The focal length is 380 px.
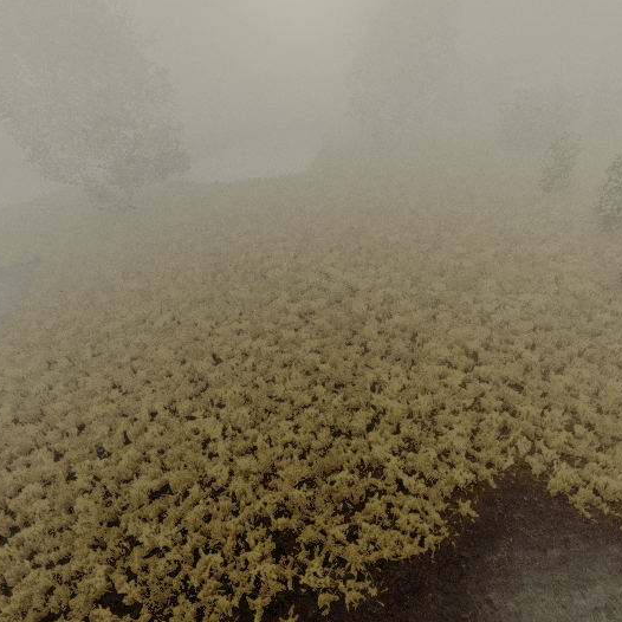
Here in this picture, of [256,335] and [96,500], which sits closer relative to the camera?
[96,500]

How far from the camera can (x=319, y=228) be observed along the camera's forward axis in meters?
24.6

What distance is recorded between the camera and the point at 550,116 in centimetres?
3316

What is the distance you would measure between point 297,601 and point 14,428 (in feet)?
35.9

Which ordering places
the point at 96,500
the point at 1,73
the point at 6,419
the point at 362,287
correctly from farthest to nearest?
the point at 1,73 > the point at 362,287 > the point at 6,419 > the point at 96,500

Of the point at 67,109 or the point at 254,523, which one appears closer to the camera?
the point at 254,523

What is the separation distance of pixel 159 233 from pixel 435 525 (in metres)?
26.9

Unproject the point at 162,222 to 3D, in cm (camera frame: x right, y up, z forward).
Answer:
(-1204, 708, 3085)

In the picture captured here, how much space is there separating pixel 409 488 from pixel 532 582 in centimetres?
290

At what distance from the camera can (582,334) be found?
1351 cm

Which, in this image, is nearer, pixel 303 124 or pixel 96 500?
pixel 96 500

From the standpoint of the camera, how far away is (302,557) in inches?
324

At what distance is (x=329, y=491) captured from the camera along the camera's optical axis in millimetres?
9544

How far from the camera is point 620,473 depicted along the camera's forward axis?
9.00m

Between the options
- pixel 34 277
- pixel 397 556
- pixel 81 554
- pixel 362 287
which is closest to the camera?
pixel 397 556

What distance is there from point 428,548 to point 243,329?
10514mm

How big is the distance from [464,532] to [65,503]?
10342mm

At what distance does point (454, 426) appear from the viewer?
34.5 feet

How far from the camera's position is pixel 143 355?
1527 centimetres

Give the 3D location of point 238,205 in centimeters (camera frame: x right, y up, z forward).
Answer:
(-621, 894, 3256)
